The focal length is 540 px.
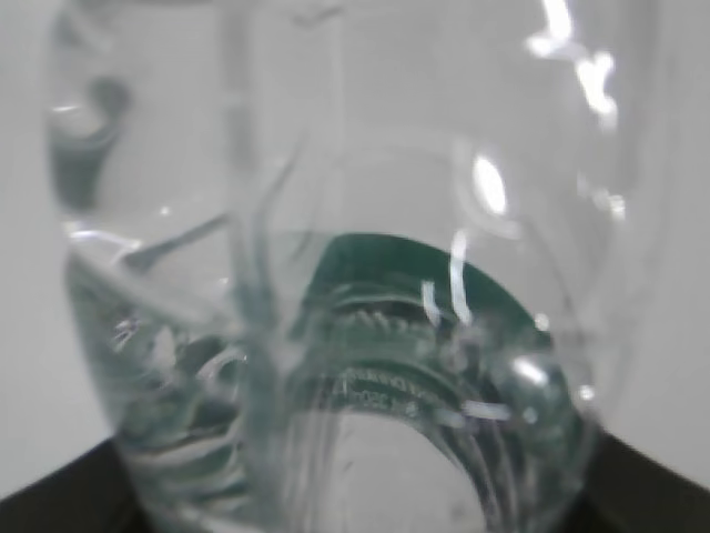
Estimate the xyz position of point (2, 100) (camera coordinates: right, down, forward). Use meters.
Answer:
(-0.187, -0.077, 0.290)

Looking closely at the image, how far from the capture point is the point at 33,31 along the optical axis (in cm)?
32.2

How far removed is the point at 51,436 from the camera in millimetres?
305

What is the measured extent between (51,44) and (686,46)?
0.372 metres

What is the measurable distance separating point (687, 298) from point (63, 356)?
35.6 centimetres

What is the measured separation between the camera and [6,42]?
29.6 cm

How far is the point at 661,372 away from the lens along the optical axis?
0.300m

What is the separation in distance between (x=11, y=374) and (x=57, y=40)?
0.641 ft

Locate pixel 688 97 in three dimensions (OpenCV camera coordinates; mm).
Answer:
(188, -85, 312)

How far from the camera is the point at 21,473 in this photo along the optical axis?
0.937 ft

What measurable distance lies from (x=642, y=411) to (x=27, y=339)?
13.20 inches

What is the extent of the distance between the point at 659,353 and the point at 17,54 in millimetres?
393

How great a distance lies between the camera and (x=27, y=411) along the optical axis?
0.956 feet

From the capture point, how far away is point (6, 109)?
29.3 cm

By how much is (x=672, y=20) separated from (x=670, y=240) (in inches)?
5.10

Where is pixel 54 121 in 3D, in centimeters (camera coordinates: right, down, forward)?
(-17.9, -7.4, 32.6)

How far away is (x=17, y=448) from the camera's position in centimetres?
28.4

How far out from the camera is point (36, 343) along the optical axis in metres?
0.303
